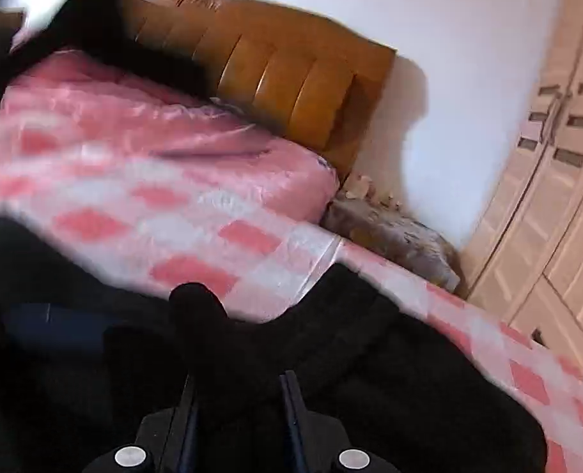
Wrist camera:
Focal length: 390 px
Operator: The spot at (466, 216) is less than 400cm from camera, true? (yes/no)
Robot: yes
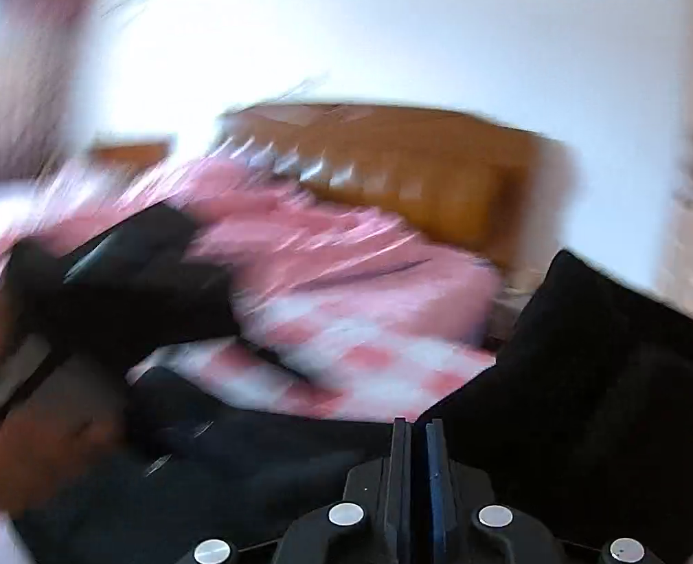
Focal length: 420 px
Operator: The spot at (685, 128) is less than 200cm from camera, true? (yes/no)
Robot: yes
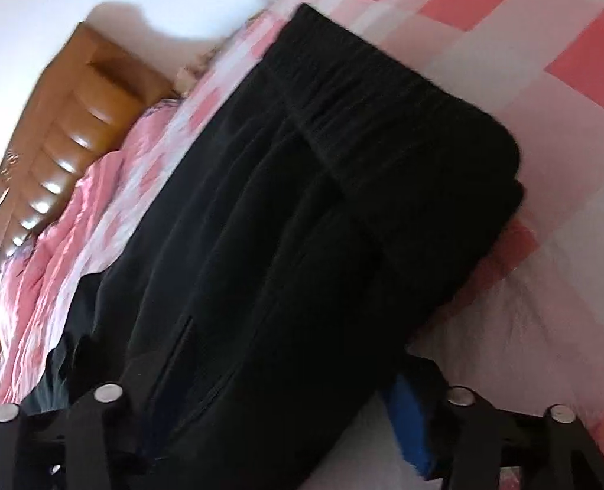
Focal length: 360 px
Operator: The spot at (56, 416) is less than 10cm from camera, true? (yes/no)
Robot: yes
